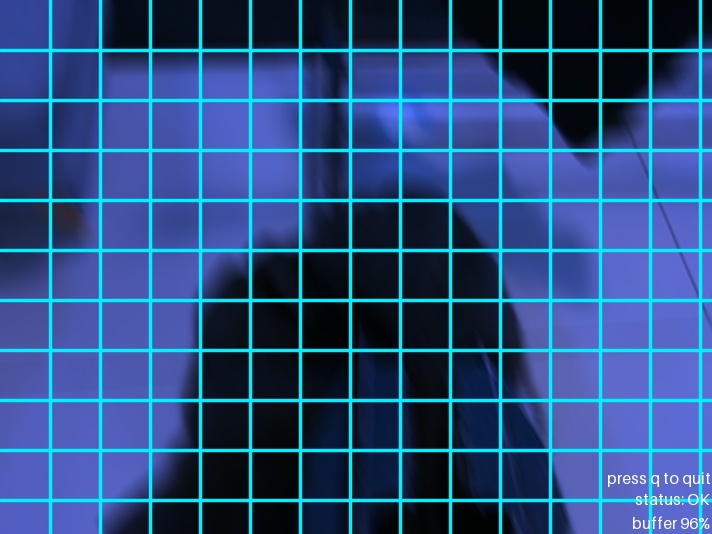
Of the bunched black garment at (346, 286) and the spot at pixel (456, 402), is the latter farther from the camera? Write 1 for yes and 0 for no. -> 0
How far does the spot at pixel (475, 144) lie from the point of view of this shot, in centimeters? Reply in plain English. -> I'd estimate 101.2 centimeters.
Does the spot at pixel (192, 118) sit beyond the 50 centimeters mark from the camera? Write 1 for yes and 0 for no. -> 1
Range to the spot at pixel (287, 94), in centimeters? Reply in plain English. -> 106.7 centimeters, roughly.
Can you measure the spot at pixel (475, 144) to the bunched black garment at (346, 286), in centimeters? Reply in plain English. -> My estimate is 95.6 centimeters.
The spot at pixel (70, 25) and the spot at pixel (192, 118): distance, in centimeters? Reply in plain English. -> Estimated: 35.6 centimeters.
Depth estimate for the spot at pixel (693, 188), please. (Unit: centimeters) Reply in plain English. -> I'd say 98.0 centimeters.
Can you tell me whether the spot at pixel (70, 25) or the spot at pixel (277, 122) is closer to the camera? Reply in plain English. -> Closer: the spot at pixel (70, 25)
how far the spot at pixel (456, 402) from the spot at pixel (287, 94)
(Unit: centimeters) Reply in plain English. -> roughly 106.1 centimeters
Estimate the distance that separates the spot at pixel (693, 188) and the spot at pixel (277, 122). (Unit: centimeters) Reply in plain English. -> roughly 77.2 centimeters
